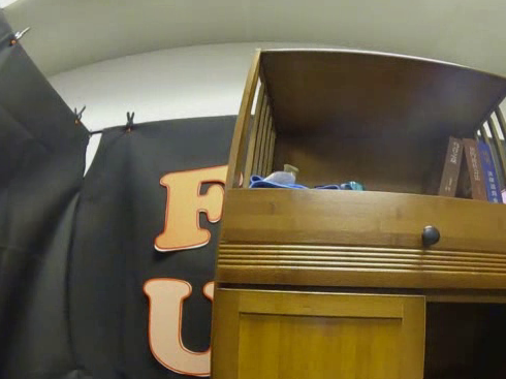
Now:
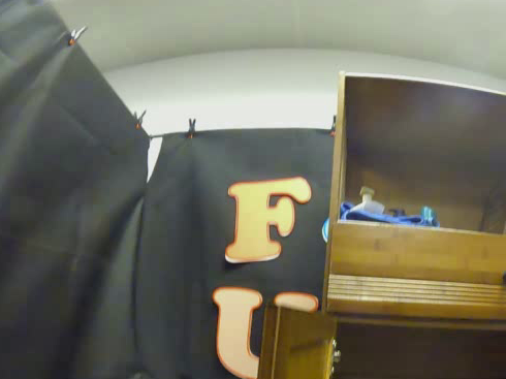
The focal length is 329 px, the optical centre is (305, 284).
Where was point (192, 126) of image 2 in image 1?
[130, 120]
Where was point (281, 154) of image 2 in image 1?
[215, 143]
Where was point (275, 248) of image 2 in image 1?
[204, 235]
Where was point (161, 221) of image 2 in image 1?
[94, 214]
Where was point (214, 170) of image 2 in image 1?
[148, 162]
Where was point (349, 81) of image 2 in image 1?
[265, 55]
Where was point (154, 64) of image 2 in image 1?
[100, 64]
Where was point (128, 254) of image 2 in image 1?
[61, 248]
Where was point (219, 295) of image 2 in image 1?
[149, 287]
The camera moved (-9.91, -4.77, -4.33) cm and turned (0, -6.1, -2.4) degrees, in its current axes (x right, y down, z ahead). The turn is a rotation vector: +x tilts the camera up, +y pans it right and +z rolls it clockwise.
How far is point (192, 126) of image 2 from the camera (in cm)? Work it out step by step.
Same point in image 1: (130, 120)
Lens distortion: too large to triangulate
Estimated depth ≈ 114.1 cm
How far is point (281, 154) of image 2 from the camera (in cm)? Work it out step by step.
Same point in image 1: (215, 143)
Lens distortion: too large to triangulate
Estimated depth ≈ 107.4 cm
